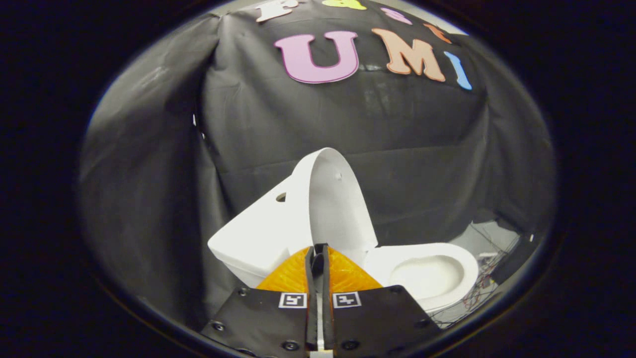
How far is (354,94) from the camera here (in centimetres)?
48.9

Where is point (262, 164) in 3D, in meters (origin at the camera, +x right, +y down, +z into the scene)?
(-0.220, -0.090, 0.569)

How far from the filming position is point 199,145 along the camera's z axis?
45.7 centimetres

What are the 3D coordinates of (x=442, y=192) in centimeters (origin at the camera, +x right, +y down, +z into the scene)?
(61.3, 3.8, 66.2)

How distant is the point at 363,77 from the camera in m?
0.448

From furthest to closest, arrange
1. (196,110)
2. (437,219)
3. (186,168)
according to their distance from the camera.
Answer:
(437,219), (196,110), (186,168)

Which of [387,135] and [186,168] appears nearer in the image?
[186,168]

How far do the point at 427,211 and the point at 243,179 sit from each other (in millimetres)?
860

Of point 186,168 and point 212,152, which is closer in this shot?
point 186,168

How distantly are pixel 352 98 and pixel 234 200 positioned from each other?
643mm

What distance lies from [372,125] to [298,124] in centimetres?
26.9

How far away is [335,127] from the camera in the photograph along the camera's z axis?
54.3 centimetres

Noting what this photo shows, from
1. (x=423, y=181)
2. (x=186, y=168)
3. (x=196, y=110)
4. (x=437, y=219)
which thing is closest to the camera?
(x=186, y=168)

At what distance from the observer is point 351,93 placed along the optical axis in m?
0.486

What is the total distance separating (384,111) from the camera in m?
0.516

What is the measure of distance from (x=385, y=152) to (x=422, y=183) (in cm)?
25.6

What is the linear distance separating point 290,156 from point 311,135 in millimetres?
117

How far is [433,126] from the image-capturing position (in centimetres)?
53.5

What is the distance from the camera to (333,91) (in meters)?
0.484

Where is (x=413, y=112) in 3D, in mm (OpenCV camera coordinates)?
(361, -332, 512)

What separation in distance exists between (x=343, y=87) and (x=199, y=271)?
0.834 meters

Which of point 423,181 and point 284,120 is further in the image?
point 423,181

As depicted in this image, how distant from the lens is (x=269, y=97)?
483 millimetres
